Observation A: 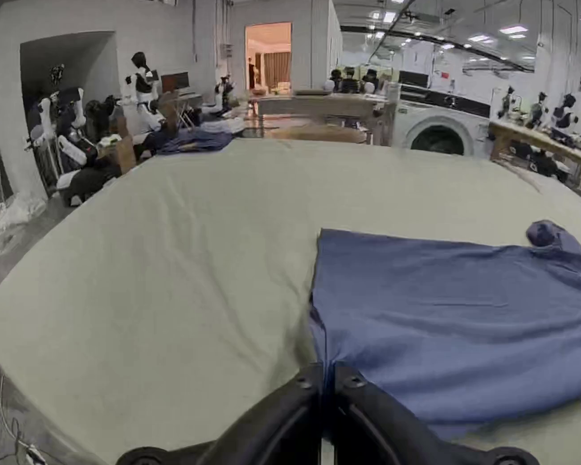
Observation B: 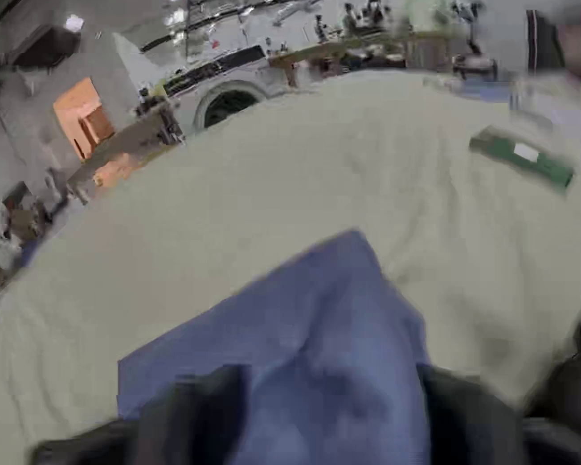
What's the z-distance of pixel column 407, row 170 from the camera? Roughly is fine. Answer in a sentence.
Measured from the camera, pixel column 407, row 170 is 294 mm away.
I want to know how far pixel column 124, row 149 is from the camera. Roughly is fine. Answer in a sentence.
Judging by eye, pixel column 124, row 149 is 1283 mm from the camera.
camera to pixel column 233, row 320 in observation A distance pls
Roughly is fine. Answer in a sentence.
Pixel column 233, row 320 in observation A is at a depth of 285 mm.
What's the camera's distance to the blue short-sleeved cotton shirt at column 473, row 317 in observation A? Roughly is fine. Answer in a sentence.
The depth at the blue short-sleeved cotton shirt at column 473, row 317 in observation A is 199 mm.
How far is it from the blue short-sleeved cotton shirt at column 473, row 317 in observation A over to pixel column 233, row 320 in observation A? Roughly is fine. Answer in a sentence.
The blue short-sleeved cotton shirt at column 473, row 317 in observation A and pixel column 233, row 320 in observation A are 266 mm apart.
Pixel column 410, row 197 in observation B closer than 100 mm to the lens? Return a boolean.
False
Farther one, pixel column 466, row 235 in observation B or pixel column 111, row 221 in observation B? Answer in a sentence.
Of pixel column 466, row 235 in observation B and pixel column 111, row 221 in observation B, the one with the larger depth is pixel column 111, row 221 in observation B.
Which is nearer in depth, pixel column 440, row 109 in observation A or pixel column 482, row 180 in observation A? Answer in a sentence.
For pixel column 440, row 109 in observation A versus pixel column 482, row 180 in observation A, closer to the camera is pixel column 482, row 180 in observation A.
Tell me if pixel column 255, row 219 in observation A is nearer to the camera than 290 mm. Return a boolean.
False
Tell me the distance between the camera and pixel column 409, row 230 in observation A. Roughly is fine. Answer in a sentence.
The distance from the camera to pixel column 409, row 230 in observation A is 424 mm.
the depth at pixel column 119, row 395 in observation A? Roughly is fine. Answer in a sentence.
Pixel column 119, row 395 in observation A lies at roughly 199 mm from the camera.
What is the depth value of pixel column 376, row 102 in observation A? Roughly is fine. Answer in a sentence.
Pixel column 376, row 102 in observation A sits 1304 mm from the camera.
